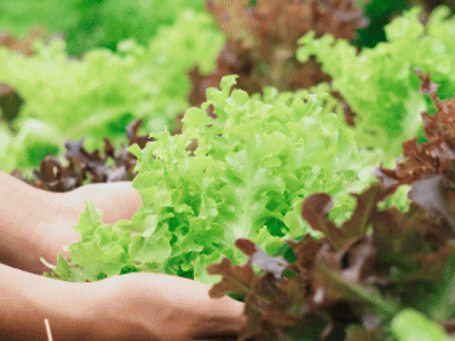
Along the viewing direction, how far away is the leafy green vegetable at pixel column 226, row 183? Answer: 857 millimeters
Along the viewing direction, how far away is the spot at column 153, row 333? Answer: 797 millimeters
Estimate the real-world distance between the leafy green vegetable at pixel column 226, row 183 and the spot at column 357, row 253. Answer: 179 millimeters
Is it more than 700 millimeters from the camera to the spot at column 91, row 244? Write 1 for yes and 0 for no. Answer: 1
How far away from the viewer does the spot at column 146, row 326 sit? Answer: 796 millimeters
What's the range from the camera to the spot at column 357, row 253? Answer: 699 millimeters
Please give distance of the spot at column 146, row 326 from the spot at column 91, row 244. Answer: 104 millimeters
